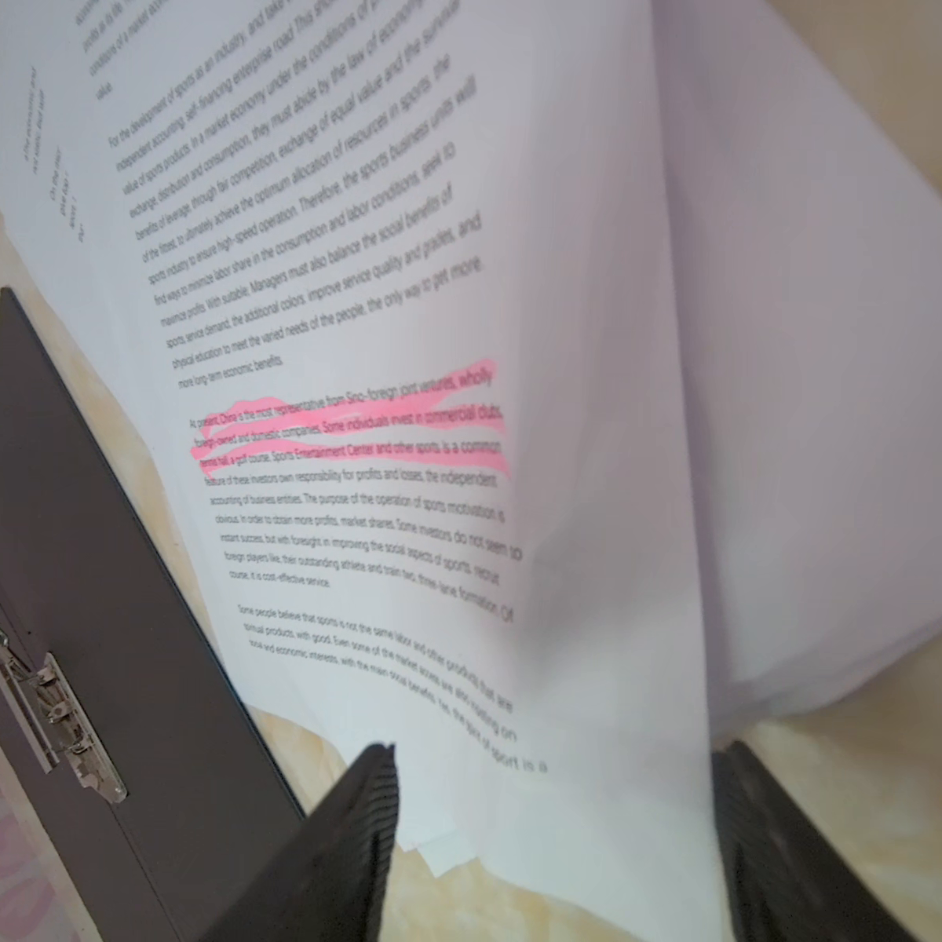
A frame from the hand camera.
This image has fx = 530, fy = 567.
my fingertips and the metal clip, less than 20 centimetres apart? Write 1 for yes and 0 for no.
0

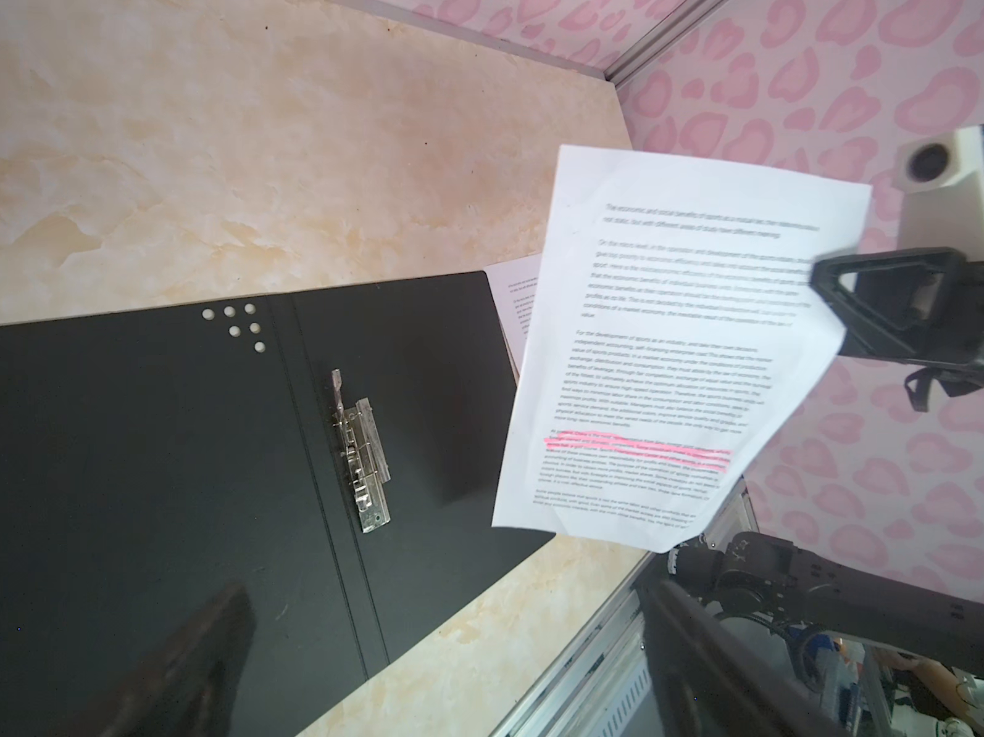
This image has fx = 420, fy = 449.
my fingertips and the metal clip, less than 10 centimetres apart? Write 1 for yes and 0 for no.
0

